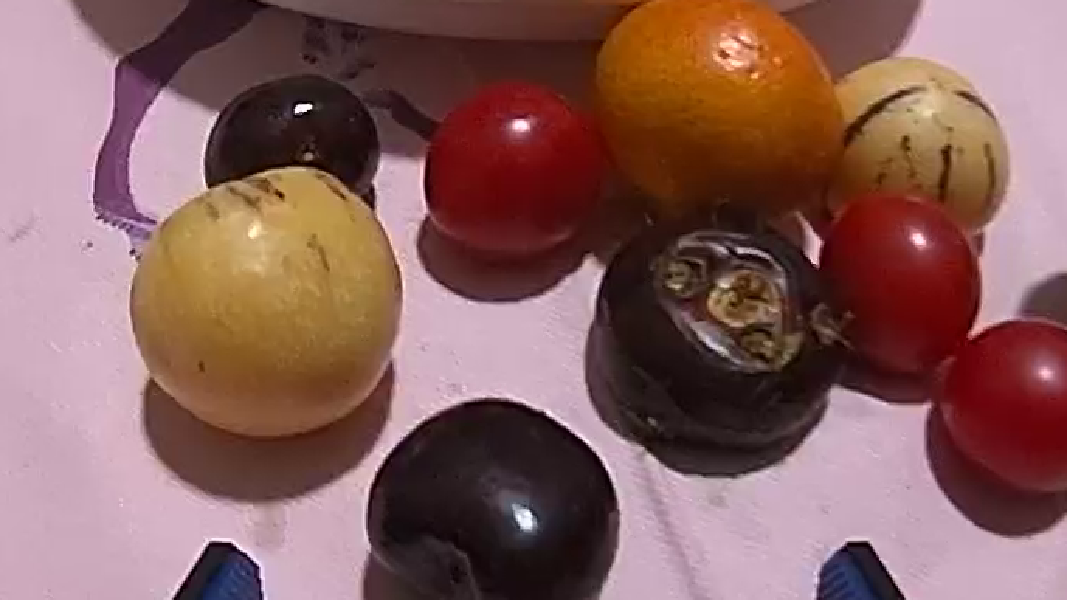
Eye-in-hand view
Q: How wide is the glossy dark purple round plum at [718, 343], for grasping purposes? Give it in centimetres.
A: That'd be about 3.9 centimetres.
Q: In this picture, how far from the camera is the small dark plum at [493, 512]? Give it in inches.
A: 4.5 inches from the camera.
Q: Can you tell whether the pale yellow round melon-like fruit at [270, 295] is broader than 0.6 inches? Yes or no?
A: yes
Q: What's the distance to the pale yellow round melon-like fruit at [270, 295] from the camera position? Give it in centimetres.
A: Its depth is about 12.4 centimetres.
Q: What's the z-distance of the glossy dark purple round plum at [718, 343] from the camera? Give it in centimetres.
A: The depth is 14.1 centimetres.
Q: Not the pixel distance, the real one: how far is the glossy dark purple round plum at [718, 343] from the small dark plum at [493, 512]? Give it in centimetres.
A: Looks like 4.6 centimetres.
